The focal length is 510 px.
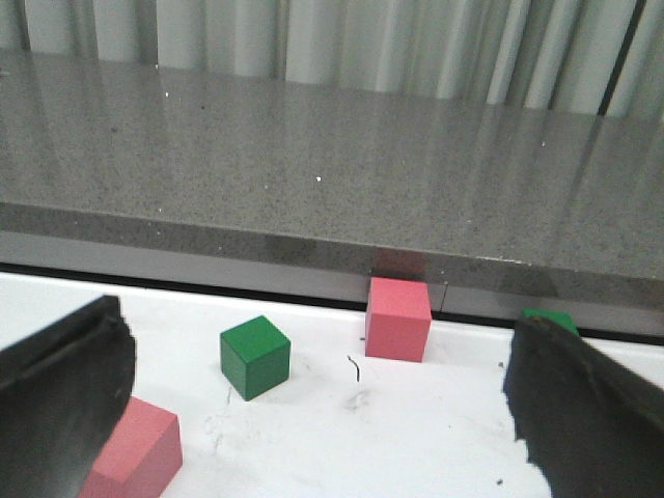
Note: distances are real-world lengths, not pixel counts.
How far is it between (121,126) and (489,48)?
74.0 cm

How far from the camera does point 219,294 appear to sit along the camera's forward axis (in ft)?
1.970

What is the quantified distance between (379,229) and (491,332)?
172 millimetres

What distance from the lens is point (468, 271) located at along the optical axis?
0.547 meters

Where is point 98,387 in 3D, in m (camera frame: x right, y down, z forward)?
(-0.038, 0.026, 0.084)

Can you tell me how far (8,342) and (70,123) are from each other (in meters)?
0.378

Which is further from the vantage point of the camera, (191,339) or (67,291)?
(67,291)

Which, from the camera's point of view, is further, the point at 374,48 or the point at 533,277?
the point at 374,48

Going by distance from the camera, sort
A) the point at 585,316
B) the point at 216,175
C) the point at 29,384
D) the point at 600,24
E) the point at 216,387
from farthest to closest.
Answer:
1. the point at 600,24
2. the point at 216,175
3. the point at 585,316
4. the point at 216,387
5. the point at 29,384

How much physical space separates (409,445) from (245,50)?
894 millimetres

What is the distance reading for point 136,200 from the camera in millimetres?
580

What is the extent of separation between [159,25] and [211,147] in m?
0.496

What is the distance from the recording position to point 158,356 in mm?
506

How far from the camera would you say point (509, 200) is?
666 millimetres

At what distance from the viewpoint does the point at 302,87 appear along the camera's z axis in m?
1.067

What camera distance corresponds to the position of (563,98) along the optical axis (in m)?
1.110

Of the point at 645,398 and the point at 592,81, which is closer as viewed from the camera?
the point at 645,398

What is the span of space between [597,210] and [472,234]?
205mm

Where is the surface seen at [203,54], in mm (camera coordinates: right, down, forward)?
(-286, -381, 1137)

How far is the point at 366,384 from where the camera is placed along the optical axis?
0.498 m

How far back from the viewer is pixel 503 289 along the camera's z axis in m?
0.558

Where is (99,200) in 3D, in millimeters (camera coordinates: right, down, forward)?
(-261, -28, 573)

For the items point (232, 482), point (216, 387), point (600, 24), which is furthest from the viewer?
point (600, 24)
